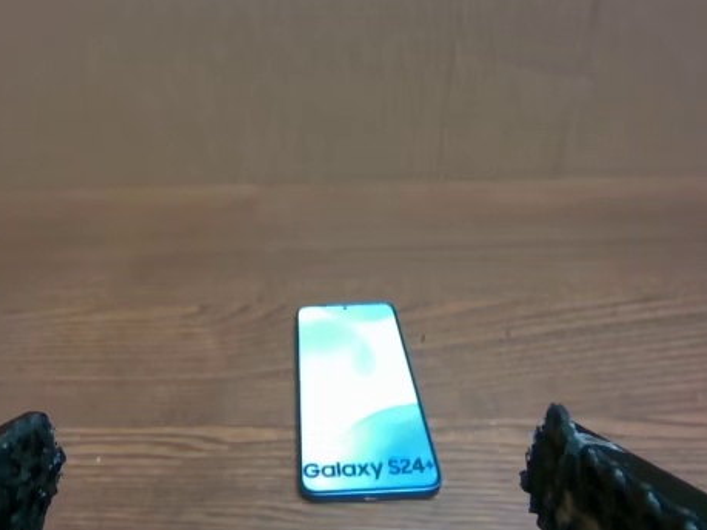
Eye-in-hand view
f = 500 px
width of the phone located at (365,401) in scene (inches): 3
